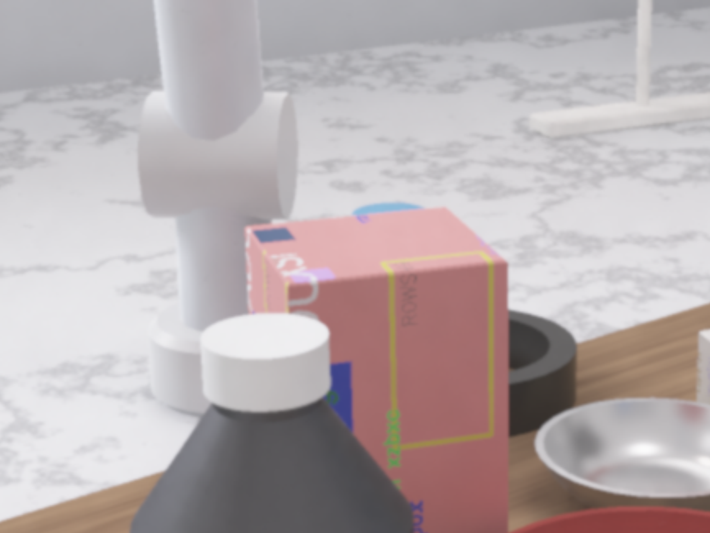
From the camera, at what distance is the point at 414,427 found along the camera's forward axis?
0.586 m

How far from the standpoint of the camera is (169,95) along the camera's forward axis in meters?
0.760

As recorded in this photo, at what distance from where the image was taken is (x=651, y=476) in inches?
27.99

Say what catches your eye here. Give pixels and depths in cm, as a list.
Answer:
- bottle (273, 510): 42.0 cm
- bowl (656, 455): 72.6 cm

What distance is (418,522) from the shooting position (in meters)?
0.596

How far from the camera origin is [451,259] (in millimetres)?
578
